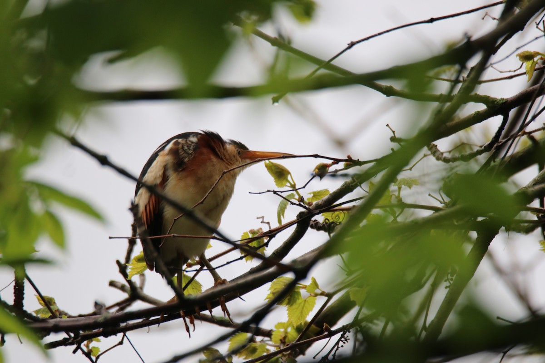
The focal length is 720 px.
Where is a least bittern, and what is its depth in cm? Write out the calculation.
Location: (189, 188)
Edge pixels: (149, 268), (218, 135)
Apparent size = √((218 − 149)² + (268 − 135)²) = 150 px
True size ≈ 18.2 cm
Distance from the camera = focal length × true size ÷ apparent size = 720 × 18.2 ÷ 150 = 87.4 cm
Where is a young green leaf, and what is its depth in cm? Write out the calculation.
Location: (64, 199)
Edge pixels: (27, 182), (103, 219)
Apparent size = √((103 − 27)² + (219 − 182)²) = 85 px
True size ≈ 5.5 cm
Distance from the camera = focal length × true size ÷ apparent size = 720 × 5.5 ÷ 85 = 46.6 cm
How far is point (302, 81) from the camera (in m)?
0.414
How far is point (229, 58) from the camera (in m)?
0.399
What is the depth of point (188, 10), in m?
0.396
